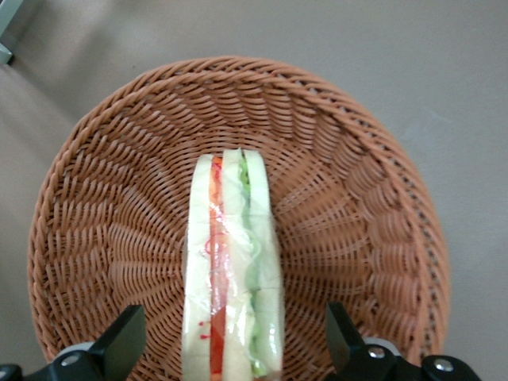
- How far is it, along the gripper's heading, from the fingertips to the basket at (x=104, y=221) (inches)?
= 4.3
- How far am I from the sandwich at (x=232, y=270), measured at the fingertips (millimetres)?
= 17
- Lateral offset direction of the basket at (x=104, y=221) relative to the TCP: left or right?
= left
